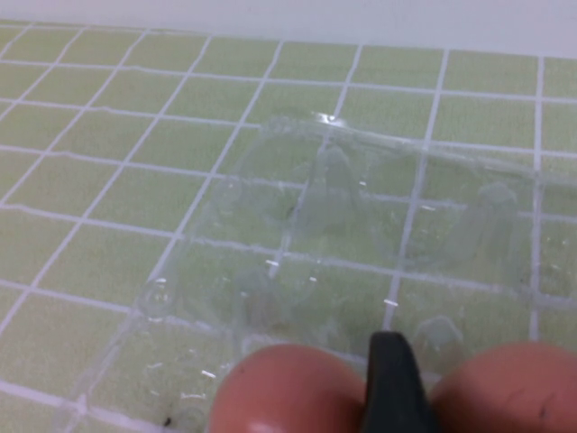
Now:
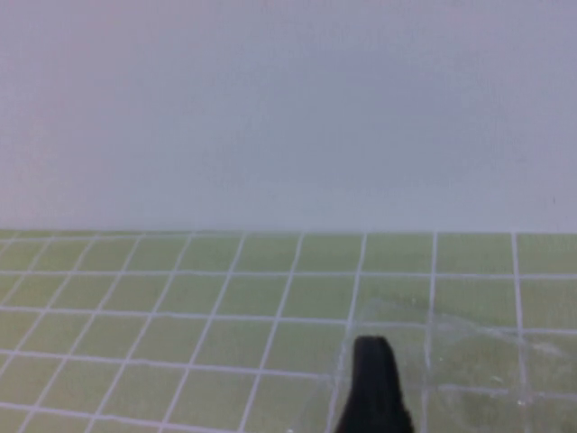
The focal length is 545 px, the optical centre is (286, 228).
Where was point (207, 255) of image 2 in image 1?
[162, 54]
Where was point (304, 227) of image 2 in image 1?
[285, 31]
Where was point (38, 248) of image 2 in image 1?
out of view
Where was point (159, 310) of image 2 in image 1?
[95, 106]
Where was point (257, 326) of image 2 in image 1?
[215, 132]
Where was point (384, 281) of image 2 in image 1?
[377, 96]
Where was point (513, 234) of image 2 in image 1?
[540, 57]
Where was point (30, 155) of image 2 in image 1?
out of view
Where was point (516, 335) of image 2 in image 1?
[531, 161]
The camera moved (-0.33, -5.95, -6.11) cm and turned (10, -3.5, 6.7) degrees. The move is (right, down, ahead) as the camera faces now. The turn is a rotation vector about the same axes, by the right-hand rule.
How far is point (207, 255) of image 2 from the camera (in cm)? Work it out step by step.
Same point in image 1: (162, 54)
Lens distortion: small
With the camera's turn undone = (162, 54) rotated by (-10, 3.5, -6.7) degrees = (187, 168)
Shift in y = 168 - 255 = -87 px
Pixels from centre = 168 - 228 = -60 px
Depth = (focal length * move down - pixels from centre * move ahead) / shift = (545 * (-5.95) - (-60) * (-6.11)) / (-87) = (-3242.75 - 366.6) / (-87) = -3609.35 / (-87) = 41.5 cm
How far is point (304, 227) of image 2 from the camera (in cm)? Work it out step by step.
Same point in image 1: (285, 31)
Lens distortion: small
With the camera's turn undone = (285, 31) rotated by (-10, 3.5, -6.7) degrees = (301, 132)
Shift in y = 132 - 227 = -95 px
Pixels from centre = 132 - 228 = -96 px
Depth = (focal length * move down - pixels from centre * move ahead) / shift = (545 * (-5.95) - (-96) * (-6.11)) / (-95) = (-3242.75 - 586.56) / (-95) = -3829.31 / (-95) = 40.3 cm
